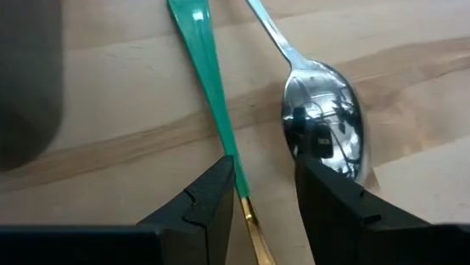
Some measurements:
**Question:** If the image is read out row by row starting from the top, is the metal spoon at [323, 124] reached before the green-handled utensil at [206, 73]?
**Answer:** no

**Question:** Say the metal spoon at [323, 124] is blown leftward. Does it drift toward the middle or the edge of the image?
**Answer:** the middle

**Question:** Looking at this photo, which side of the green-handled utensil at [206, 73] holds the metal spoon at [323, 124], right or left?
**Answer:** right

